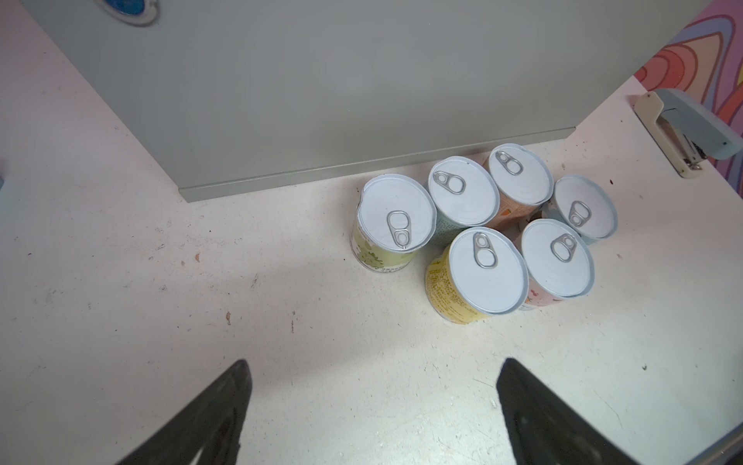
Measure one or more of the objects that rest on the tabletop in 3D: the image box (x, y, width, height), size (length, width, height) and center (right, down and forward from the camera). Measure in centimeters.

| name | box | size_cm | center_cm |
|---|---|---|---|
| tin can | [425, 227, 103, 97] | [8.0, 7.1, 6.2] | [9.4, 4.3, 25.4] |
| tin can | [351, 174, 85, 99] | [7.6, 7.0, 6.1] | [1.8, -0.3, 26.1] |

